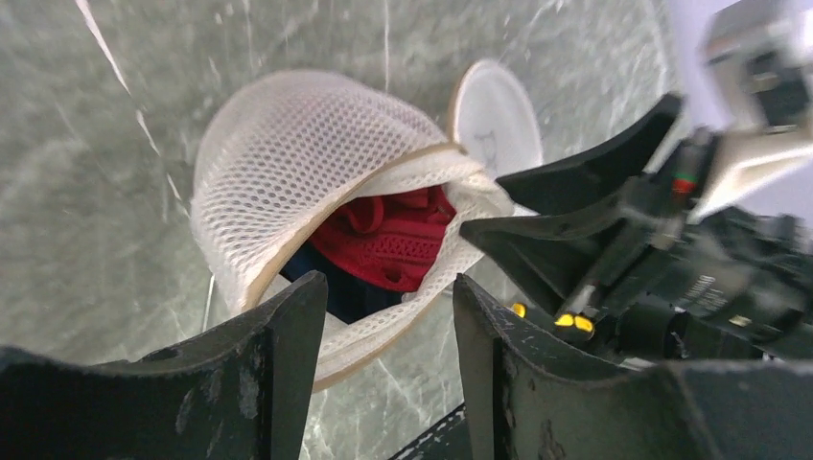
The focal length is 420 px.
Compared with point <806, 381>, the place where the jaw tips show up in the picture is higher.
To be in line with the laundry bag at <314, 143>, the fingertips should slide 41 millimeters to the left.
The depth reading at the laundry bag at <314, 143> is 210 millimeters.
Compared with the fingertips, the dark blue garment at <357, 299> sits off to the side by 23 millimeters to the left.
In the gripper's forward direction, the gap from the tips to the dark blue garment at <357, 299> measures 42 millimeters.
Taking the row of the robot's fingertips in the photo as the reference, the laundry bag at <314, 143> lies above it.
